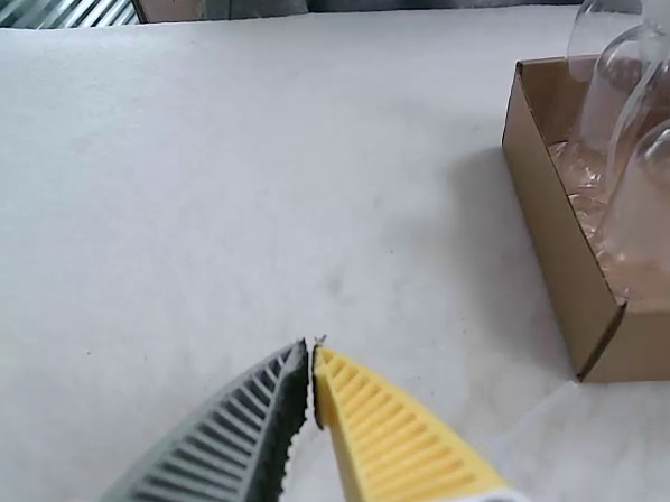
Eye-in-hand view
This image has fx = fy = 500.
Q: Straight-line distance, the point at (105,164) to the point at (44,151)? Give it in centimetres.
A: 6.2 cm
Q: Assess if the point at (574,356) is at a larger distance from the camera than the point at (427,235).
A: Nope
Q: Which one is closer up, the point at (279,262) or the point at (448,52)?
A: The point at (279,262)
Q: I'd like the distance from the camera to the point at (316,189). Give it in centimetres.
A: 35.5 cm
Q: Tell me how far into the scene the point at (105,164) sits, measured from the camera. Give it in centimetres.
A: 39.5 cm
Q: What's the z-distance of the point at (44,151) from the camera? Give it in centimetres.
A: 41.4 cm
